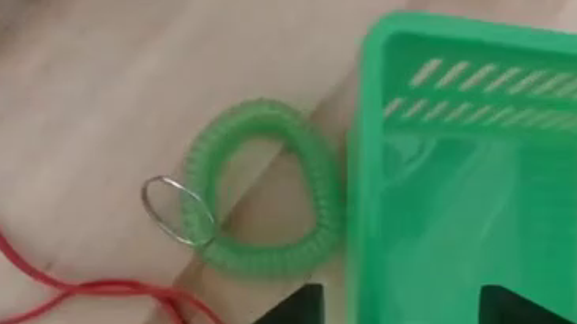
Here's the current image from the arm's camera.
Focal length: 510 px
Which way should you move, and how far in each direction, so you point directly at the green basket @ <561, 204>?
1) left by 6 centimetres / up by 0 centimetres
2) right by 6 centimetres / up by 0 centimetres
2) right by 6 centimetres / up by 0 centimetres

Find the depth of the green basket @ <561, 204>.
1) 34 centimetres
2) 123 centimetres
3) 65 centimetres
4) 18 centimetres
4) 18 centimetres

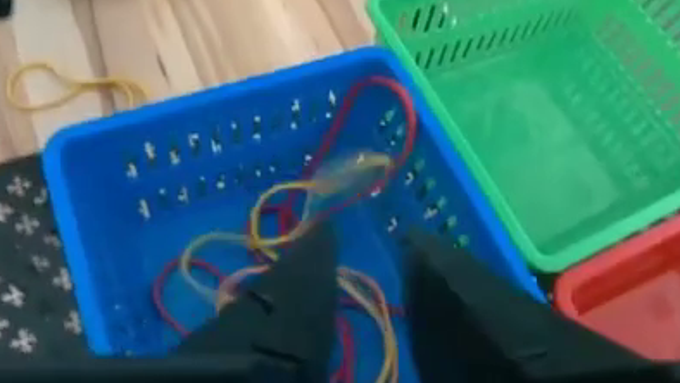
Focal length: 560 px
Find the depth of the shared blue basket @ <209, 180>.
1) 20 centimetres
2) 6 centimetres
3) 11 centimetres
1) 20 centimetres

